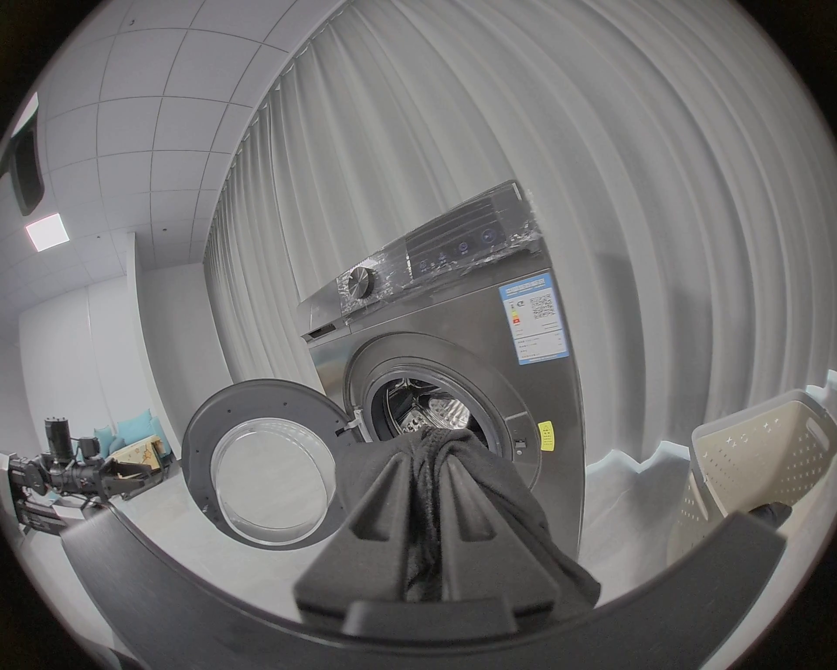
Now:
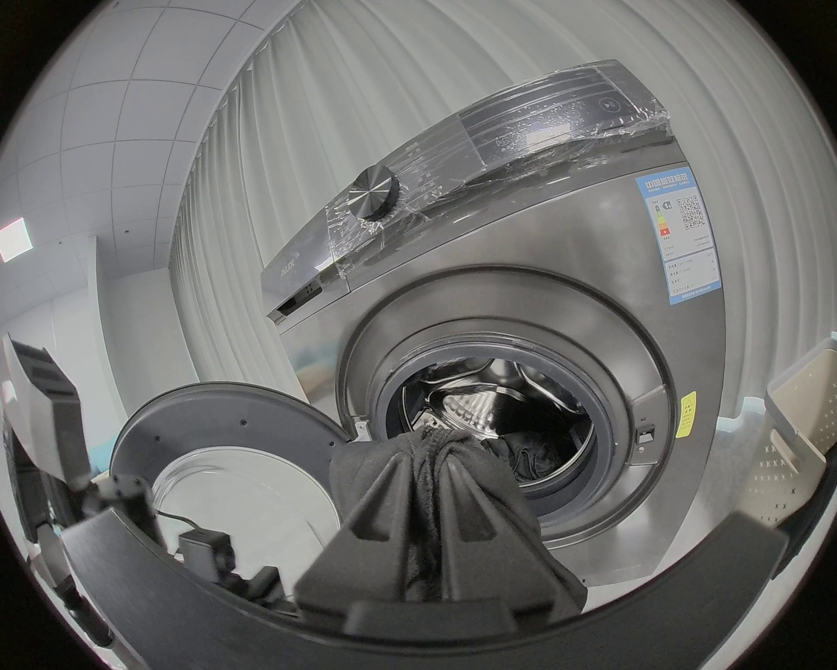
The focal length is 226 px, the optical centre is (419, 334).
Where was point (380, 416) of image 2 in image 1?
[367, 407]
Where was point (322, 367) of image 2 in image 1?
[335, 371]
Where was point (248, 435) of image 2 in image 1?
[287, 413]
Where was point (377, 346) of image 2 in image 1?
[366, 365]
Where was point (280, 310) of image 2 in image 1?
[310, 335]
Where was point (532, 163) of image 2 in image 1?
[437, 279]
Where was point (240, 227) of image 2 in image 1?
[274, 241]
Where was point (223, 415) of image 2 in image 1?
[273, 400]
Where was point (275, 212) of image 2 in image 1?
[304, 235]
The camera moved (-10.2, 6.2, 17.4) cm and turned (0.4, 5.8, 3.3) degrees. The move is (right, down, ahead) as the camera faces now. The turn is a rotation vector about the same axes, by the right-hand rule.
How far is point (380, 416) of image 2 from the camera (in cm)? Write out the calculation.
Same point in image 1: (367, 407)
Lens distortion: small
Corrected for the turn = (367, 407) rotated by (-0.4, -5.8, -3.3) degrees = (347, 414)
Shift in x = 347 - 380 = -33 px
Pixels from centre = 347 - 419 = -72 px
Depth = (focal length * move right - pixels from centre * move ahead) / shift = (226 * (-10.2) - (-72) * 17.4) / (-33) = (-2305.2 - (-1252.8)) / (-33) = -1052.4 / (-33) = 31.9 cm
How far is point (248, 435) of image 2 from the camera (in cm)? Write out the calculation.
Same point in image 1: (287, 413)
Lens distortion: too large to triangulate
Depth by eye ≈ 24.2 cm
